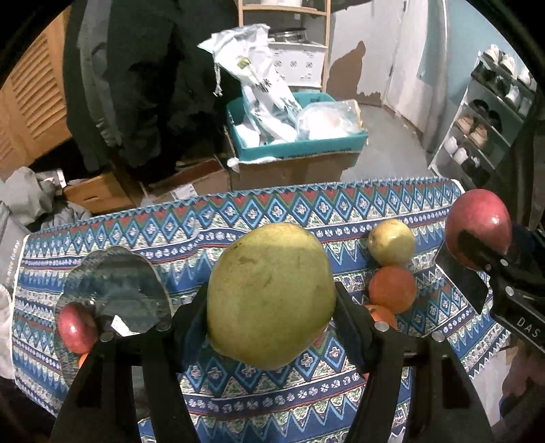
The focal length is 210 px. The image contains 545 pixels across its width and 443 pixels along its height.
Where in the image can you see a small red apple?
(76, 327)

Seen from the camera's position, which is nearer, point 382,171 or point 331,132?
point 331,132

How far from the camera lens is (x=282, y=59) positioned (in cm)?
50.6

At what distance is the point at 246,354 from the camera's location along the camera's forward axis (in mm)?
77

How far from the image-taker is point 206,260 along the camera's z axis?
0.243m

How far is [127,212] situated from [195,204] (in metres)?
0.130

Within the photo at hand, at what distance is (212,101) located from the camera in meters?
0.452

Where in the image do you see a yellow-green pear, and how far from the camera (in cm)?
(270, 296), 7.7 cm

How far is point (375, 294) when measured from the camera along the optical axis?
8.90 inches

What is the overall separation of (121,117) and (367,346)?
56.4 cm

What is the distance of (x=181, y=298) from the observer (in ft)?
0.785

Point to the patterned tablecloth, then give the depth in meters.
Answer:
(273, 211), 0.305 meters

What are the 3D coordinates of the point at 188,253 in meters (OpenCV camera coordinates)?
(-0.113, 0.033, 0.269)

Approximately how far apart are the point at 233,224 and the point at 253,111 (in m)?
0.338

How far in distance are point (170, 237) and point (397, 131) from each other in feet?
5.369

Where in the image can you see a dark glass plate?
(115, 290)

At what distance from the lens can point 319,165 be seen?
527 mm

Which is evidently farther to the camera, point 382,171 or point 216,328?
point 382,171

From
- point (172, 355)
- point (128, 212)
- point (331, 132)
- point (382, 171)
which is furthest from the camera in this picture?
point (382, 171)

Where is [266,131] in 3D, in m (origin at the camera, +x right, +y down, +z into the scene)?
(-0.012, -0.251, 0.493)

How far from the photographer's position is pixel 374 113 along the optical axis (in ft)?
4.472
